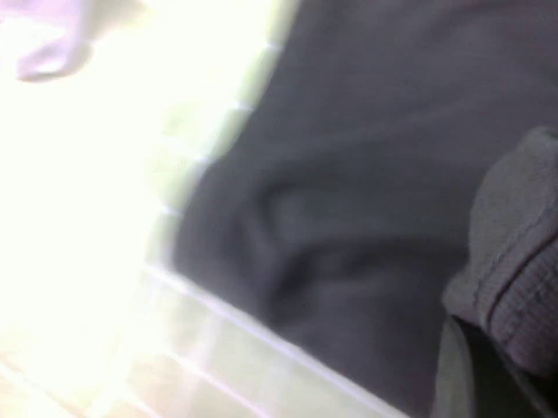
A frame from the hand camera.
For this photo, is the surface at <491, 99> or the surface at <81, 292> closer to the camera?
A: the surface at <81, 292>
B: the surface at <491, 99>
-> B
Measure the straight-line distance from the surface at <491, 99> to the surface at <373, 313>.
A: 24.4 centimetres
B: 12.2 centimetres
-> B
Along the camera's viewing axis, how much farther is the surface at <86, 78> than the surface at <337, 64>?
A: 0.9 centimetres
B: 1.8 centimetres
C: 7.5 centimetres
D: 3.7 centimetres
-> C
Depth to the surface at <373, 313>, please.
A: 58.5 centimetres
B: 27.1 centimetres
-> B
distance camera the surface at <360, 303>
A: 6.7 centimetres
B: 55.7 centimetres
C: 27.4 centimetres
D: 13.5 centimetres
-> C
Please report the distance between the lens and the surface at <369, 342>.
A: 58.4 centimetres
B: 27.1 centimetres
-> B
